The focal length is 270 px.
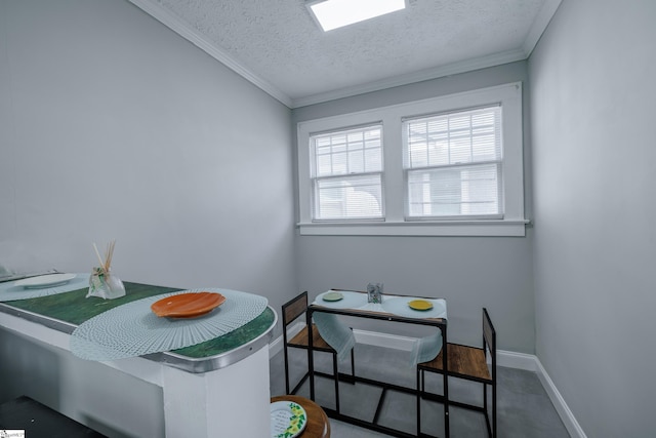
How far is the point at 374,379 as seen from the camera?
2.31 meters

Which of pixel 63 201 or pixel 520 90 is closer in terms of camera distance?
pixel 63 201

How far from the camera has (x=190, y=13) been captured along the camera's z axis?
1.82 m

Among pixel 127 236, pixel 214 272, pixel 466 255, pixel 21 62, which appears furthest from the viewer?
pixel 466 255

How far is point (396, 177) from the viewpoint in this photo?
2801 mm

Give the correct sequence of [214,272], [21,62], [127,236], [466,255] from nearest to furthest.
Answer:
[21,62] → [127,236] → [214,272] → [466,255]

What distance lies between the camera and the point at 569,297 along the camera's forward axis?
67.3 inches

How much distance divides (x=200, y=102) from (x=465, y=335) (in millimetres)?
3116

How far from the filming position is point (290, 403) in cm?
105

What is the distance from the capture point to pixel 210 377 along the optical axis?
1.55ft

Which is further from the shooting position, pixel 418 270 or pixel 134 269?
pixel 418 270

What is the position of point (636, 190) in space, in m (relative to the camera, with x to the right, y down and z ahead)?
(1.27, -0.12, 1.10)

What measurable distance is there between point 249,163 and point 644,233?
2.58 meters

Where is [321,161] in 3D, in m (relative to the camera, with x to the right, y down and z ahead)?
(-0.08, -0.69, 3.21)

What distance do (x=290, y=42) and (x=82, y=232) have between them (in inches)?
75.8

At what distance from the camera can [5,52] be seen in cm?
116

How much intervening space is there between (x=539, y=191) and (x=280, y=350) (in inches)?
111

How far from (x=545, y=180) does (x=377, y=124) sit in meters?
1.59

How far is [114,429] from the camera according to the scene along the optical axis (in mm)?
692

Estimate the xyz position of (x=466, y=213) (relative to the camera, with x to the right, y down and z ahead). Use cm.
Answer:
(135, -5, 259)

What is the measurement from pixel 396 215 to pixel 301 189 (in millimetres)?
1162

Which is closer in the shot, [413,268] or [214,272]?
[214,272]

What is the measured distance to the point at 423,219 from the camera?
2.74 metres
